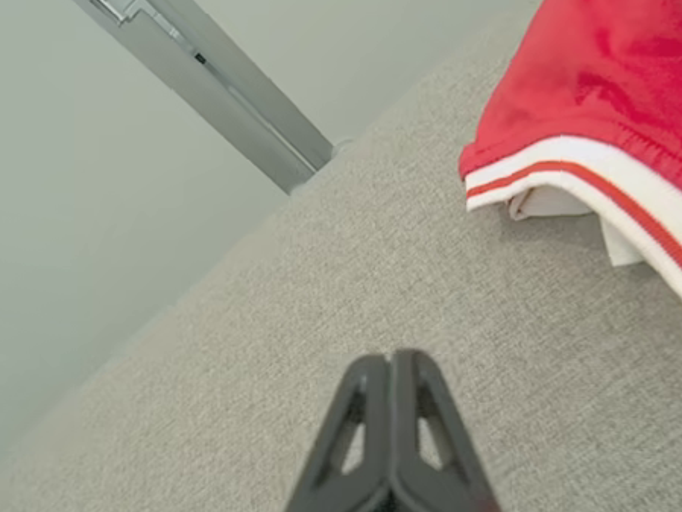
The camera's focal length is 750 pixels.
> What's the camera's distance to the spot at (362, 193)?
Roughly 35.6 centimeters
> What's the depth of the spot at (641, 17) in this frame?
Roughly 19.9 centimeters
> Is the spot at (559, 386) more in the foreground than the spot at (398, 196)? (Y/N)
Y
